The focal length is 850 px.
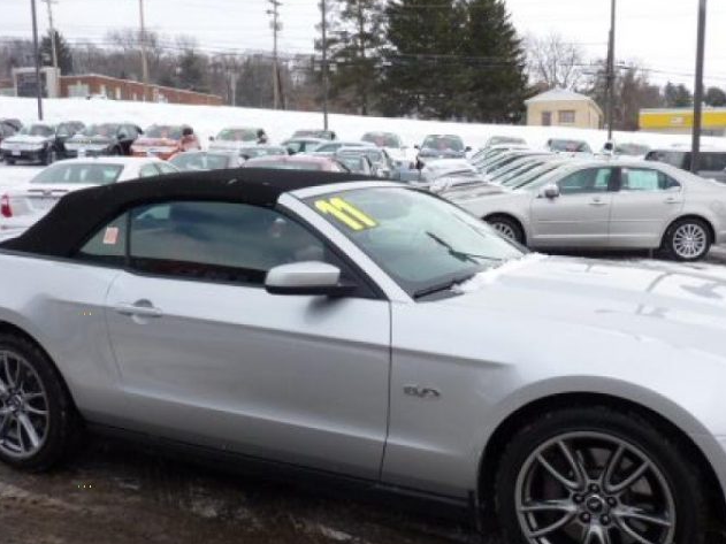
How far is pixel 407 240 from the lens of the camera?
12.9 feet

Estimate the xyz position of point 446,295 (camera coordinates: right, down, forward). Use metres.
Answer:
(0.35, 0.10, 3.57)

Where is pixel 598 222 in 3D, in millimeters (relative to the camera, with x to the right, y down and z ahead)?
(3611, -757, 12956)

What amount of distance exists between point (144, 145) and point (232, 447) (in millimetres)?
27275

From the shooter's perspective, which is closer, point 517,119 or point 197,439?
point 197,439

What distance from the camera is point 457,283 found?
3749mm

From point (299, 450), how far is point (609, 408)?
4.37 ft

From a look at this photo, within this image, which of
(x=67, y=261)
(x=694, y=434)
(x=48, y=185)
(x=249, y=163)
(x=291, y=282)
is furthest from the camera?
(x=249, y=163)

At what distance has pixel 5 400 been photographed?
4.53 meters

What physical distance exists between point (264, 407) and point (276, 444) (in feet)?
0.56

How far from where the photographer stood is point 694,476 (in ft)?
9.53

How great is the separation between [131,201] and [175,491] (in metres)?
1.46

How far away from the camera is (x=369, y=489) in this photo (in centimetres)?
350

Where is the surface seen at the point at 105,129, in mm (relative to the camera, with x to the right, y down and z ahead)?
(-10094, -5568, 34324)

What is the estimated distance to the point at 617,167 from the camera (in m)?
13.2

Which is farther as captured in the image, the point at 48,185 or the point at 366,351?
the point at 48,185

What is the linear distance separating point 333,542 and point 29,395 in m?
1.84

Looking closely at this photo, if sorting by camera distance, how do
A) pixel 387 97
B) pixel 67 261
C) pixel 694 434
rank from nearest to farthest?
pixel 694 434
pixel 67 261
pixel 387 97

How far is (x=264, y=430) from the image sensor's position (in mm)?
3692

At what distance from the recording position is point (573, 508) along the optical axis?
3.12m

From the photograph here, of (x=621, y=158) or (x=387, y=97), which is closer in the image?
(x=621, y=158)

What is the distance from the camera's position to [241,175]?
426 cm

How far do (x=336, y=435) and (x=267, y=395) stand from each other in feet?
1.21
